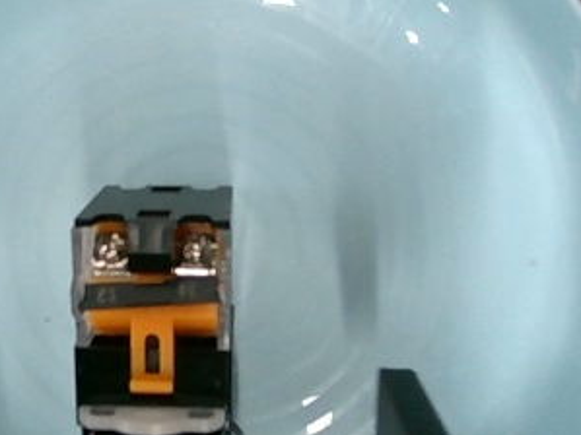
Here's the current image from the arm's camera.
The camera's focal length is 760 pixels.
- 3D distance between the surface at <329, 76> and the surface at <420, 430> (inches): 3
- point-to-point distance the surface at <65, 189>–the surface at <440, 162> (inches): 3
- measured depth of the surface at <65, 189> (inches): 7
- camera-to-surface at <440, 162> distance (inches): 7
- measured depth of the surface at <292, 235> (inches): 7
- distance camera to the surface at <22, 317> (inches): 7
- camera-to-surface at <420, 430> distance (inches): 5
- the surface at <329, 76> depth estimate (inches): 6
